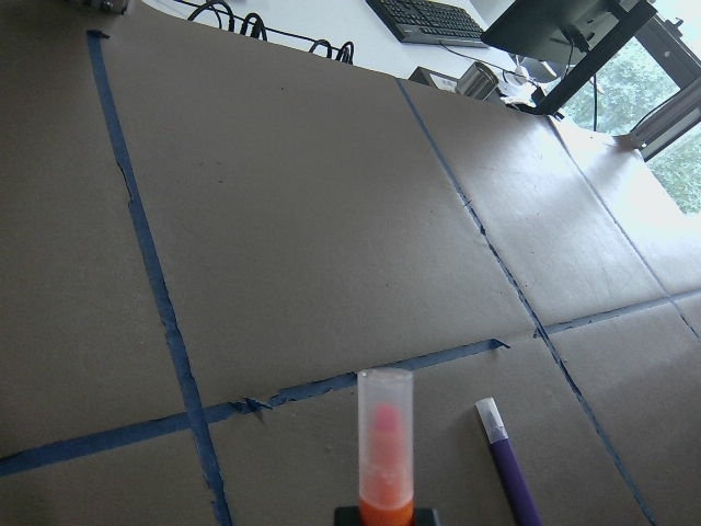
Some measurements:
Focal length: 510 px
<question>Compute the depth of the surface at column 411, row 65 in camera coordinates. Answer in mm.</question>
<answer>Depth: 1010mm.</answer>
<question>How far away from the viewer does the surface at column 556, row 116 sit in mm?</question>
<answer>Roughly 1050mm from the viewpoint.</answer>
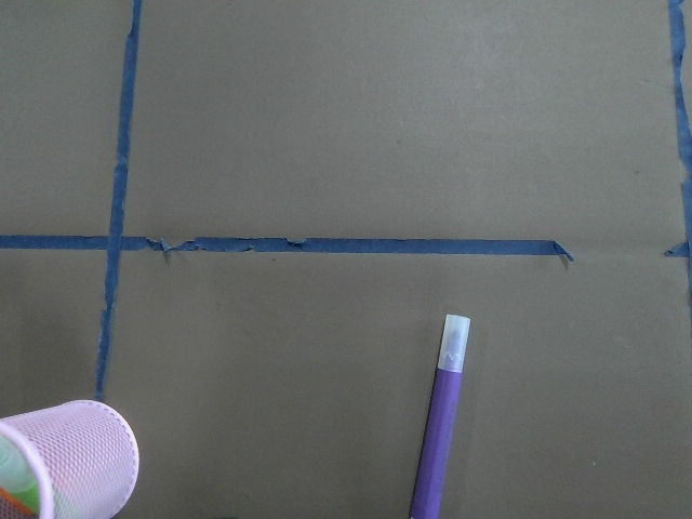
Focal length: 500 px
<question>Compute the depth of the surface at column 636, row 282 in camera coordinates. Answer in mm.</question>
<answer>Depth: 325mm.</answer>
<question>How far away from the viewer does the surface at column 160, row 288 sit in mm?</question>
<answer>Roughly 349mm from the viewpoint.</answer>
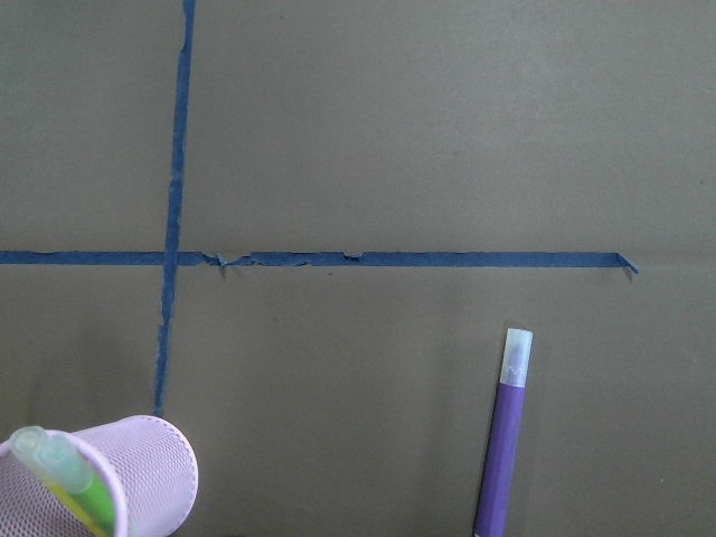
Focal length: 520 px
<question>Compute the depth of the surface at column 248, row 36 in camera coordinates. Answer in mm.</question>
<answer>Depth: 390mm.</answer>
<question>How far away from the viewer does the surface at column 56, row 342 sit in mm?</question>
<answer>Roughly 369mm from the viewpoint.</answer>
